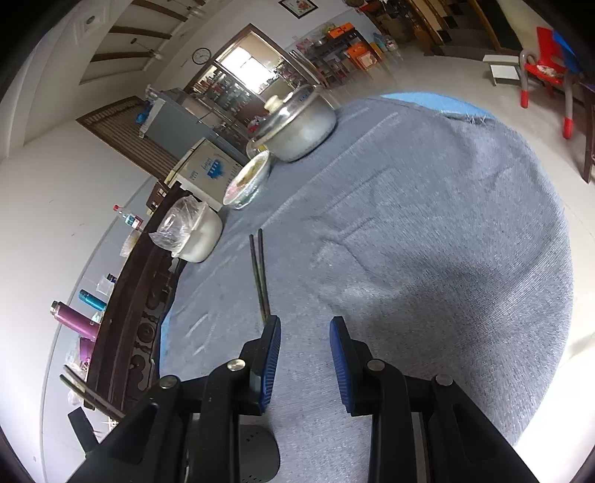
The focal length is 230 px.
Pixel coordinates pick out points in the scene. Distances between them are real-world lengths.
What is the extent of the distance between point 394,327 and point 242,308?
0.236m

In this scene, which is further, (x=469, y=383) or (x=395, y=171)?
(x=395, y=171)

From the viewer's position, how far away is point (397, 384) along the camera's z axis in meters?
0.065

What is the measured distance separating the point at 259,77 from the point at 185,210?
4645mm

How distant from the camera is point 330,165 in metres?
0.369

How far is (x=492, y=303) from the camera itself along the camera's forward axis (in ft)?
0.393

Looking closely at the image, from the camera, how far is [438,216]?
0.607 feet

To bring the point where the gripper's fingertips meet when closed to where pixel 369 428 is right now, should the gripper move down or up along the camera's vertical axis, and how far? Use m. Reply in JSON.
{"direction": "down", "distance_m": 0.091}

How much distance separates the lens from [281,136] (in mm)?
414

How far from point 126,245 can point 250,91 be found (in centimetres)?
415.6

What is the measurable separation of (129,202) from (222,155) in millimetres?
1166

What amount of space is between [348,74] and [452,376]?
4.435 m

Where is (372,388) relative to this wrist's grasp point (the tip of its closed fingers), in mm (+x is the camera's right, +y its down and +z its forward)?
(24, 9, -59)

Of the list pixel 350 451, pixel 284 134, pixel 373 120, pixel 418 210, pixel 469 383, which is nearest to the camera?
pixel 469 383

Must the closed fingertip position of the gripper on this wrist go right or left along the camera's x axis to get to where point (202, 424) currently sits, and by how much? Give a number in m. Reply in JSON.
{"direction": "left", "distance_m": 0.029}

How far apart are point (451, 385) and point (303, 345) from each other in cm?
17.7

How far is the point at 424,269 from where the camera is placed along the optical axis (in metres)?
0.174

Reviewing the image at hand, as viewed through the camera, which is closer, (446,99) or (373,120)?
(446,99)

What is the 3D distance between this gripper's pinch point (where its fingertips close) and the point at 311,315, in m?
0.110

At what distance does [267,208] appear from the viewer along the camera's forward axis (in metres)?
0.456

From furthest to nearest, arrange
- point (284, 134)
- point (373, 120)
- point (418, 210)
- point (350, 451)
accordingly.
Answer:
point (284, 134), point (373, 120), point (418, 210), point (350, 451)

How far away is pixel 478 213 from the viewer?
155 mm

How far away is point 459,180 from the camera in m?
0.181

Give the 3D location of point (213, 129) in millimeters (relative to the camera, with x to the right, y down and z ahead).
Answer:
(-1123, -1691, 2399)

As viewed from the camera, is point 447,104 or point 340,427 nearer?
point 340,427

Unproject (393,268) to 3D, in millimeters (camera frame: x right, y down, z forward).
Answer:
(83, 6, 196)

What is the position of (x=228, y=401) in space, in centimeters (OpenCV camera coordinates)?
(-2.3, 4.3, 5.9)
